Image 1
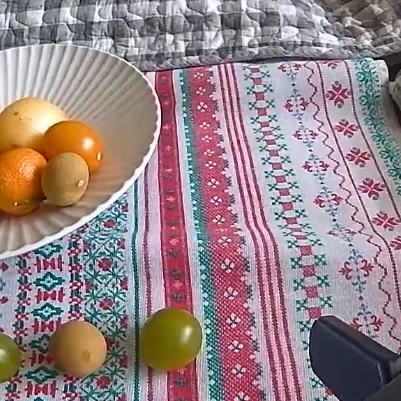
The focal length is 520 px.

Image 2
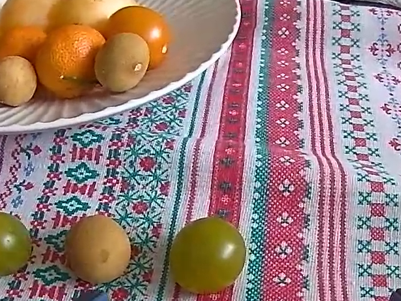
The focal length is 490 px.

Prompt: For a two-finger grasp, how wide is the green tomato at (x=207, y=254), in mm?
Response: about 30 millimetres

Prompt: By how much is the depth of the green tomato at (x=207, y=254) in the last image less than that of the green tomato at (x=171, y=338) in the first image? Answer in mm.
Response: 49 millimetres

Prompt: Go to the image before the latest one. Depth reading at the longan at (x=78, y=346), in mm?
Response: about 231 millimetres

